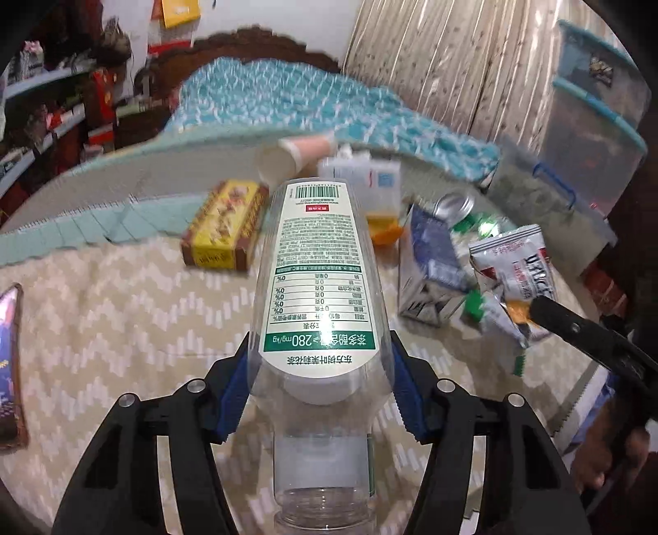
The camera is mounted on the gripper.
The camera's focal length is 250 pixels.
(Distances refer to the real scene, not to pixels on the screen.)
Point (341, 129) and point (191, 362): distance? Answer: about 63.2 cm
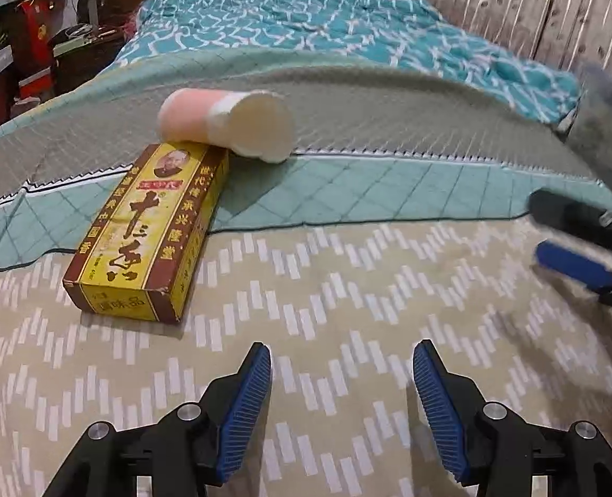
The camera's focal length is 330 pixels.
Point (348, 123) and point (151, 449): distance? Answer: about 30.7 cm
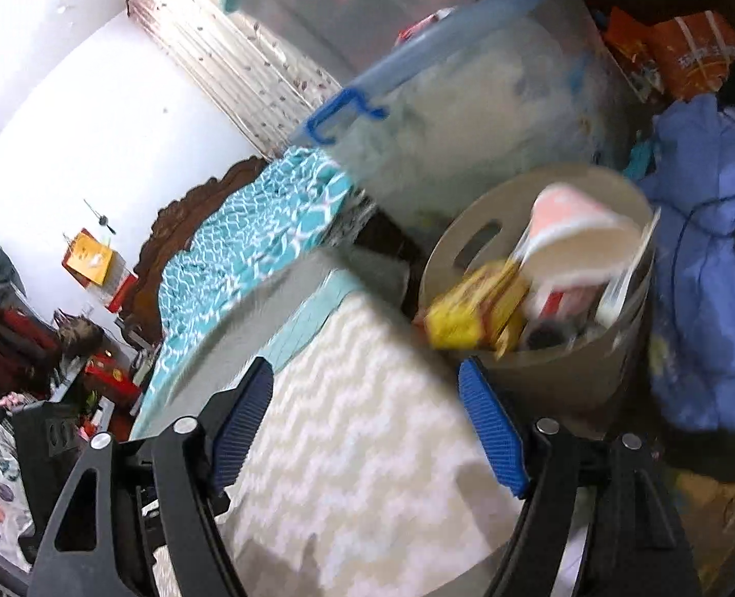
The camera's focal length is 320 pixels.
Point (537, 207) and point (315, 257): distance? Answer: about 35.8 cm
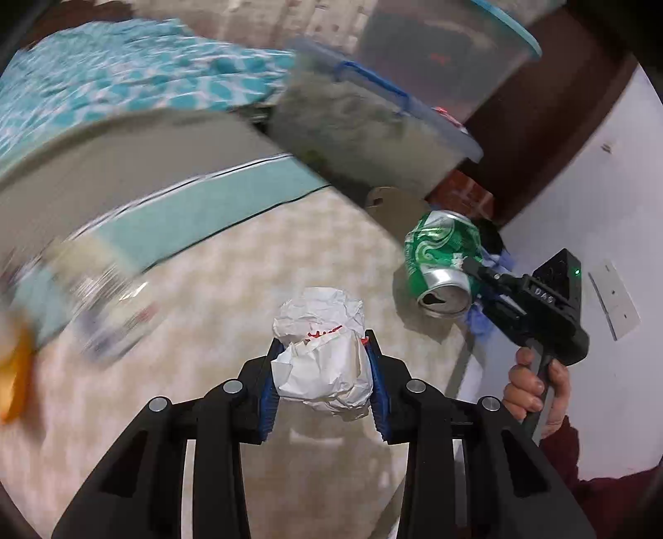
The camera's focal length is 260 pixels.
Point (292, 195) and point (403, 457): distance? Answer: about 30.4 cm
